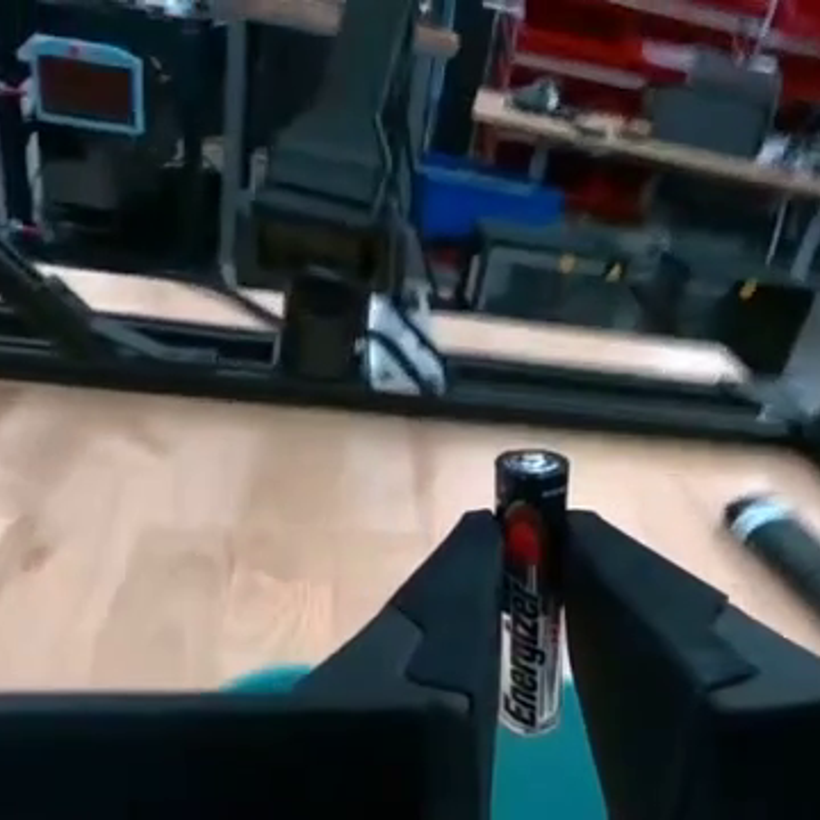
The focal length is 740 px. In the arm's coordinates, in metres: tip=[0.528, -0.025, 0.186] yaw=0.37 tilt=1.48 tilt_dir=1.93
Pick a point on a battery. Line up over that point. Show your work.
Battery: pixel (529, 568)
Where the gripper would land: (531, 540)
Offset right in the picture ≈ -0.001 m
Offset up in the picture ≈ -0.007 m
Picture right, in the arm's axes = (cos(yaw), sin(yaw)) = (cos(0.37), sin(0.37)) = (0.932, 0.362)
Picture up, in the arm's axes = (-sin(yaw), cos(yaw)) = (-0.362, 0.932)
Move = offset right * picture right + offset up * picture up = -0.001 * (0.932, 0.362) + (-0.007) * (-0.362, 0.932) = (0.002, -0.007) m
Goal = tip + move = (0.528, -0.025) + (0.002, -0.007) = (0.530, -0.032) m
Distance to move = sqrt(0.002^2 + (-0.007)^2) = 0.007 m
Lined up before moving (within 0.02 m)? 0.007 < 0.02, so yes
